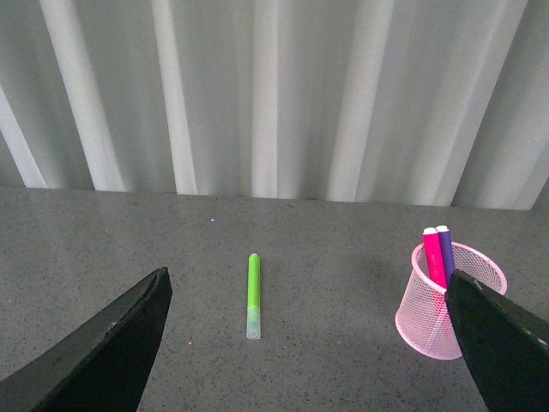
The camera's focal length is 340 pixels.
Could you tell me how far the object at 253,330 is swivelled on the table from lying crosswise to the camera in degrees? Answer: 88 deg
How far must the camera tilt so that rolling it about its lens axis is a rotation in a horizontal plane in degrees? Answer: 59 deg
